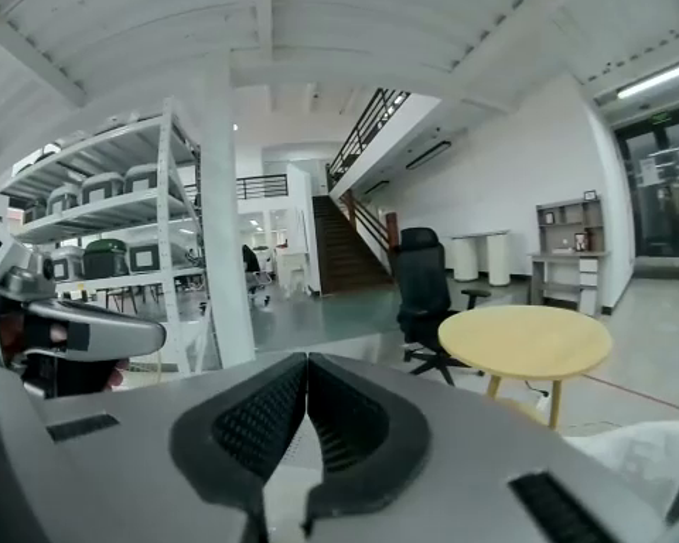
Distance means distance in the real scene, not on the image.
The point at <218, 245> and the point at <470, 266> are 359 centimetres apart.
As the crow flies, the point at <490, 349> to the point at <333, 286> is 329 centimetres.
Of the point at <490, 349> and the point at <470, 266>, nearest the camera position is the point at <490, 349>.
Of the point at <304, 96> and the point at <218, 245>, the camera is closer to the point at <218, 245>.
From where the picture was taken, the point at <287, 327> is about 213 centimetres away.
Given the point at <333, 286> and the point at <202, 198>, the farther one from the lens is the point at <333, 286>.
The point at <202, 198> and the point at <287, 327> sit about 147 centimetres from each other.
